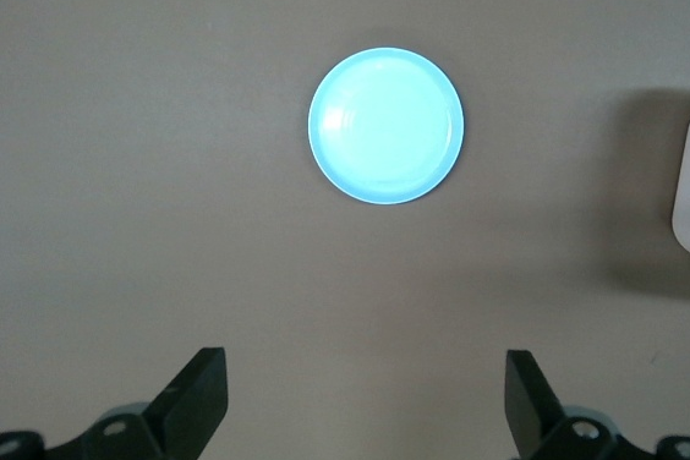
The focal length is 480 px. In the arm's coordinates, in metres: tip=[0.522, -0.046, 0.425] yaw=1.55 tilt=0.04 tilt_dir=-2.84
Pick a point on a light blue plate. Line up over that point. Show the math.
Light blue plate: at (387, 124)
Going straight down, the gripper lands at: (392, 228)
Gap right in the picture ≈ -0.005 m
Gap up in the picture ≈ 0.129 m
Picture right, in the arm's axes = (cos(yaw), sin(yaw)) = (cos(1.55), sin(1.55)) = (0.021, 1.000)
Picture up, in the arm's axes = (-sin(yaw), cos(yaw)) = (-1.000, 0.021)
Move = gap right × picture right + gap up × picture up = -0.005 × (0.021, 1.000) + 0.129 × (-1.000, 0.021) = (-0.129, -0.002) m
Target = tip + move = (0.522, -0.046) + (-0.129, -0.002) = (0.393, -0.048) m
Length of the move = √((-0.129)² + (-0.002)²) = 0.129 m
Lined up before moving (within 0.02 m)? 0.129 ≥ 0.02, so no
